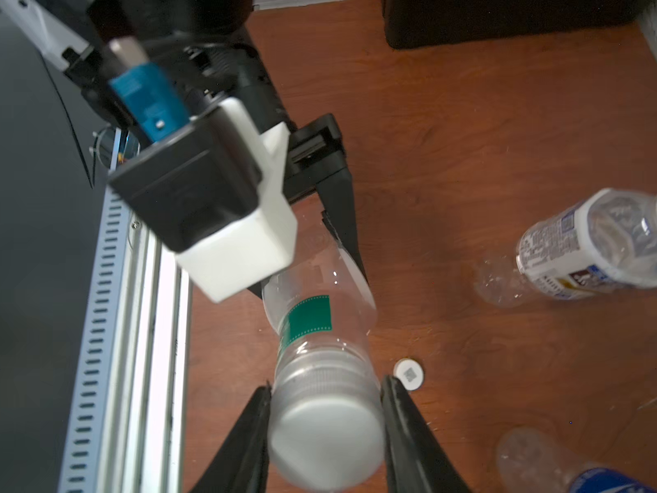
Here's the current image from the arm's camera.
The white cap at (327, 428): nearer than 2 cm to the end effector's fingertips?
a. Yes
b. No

a

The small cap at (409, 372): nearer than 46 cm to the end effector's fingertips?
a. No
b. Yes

b

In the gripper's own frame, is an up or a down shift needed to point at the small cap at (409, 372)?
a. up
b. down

b

